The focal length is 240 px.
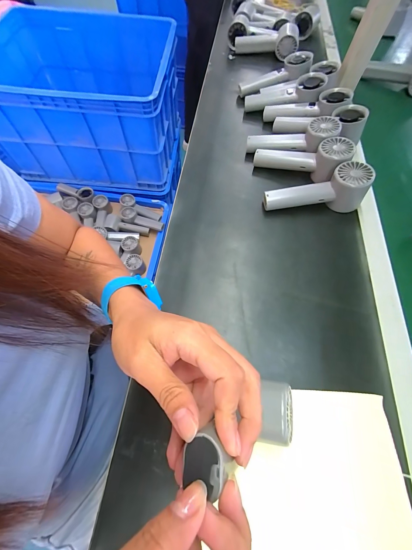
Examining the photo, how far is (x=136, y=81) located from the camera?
100.1 centimetres

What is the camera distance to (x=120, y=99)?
0.658 m

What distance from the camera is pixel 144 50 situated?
925 mm

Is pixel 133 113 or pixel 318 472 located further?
pixel 133 113

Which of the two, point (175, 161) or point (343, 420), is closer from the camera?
point (343, 420)

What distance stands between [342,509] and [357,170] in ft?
1.381

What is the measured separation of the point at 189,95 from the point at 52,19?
1.973 feet

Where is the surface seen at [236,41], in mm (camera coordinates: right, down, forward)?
(81, -624, 647)

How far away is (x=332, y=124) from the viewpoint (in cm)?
41.8

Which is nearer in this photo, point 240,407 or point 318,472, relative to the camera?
point 240,407

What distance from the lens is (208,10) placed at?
0.856m

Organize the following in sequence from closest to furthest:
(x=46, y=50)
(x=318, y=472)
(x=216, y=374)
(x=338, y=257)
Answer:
(x=216, y=374) < (x=318, y=472) < (x=338, y=257) < (x=46, y=50)

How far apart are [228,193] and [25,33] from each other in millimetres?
1144

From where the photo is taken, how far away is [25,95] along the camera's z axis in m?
0.661

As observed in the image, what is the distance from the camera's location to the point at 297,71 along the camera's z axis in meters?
0.526

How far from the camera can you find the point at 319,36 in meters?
0.705

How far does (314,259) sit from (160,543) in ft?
1.141

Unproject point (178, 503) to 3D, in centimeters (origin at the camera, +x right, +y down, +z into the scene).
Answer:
(-1.3, 10.9, 11.5)

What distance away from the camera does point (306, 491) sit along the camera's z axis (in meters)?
0.245

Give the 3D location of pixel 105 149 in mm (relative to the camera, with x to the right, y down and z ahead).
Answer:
(-338, -423, 815)

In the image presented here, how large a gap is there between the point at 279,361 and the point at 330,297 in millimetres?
116

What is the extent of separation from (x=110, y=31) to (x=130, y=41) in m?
0.080

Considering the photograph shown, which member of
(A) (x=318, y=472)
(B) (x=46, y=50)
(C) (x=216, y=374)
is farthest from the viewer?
(B) (x=46, y=50)
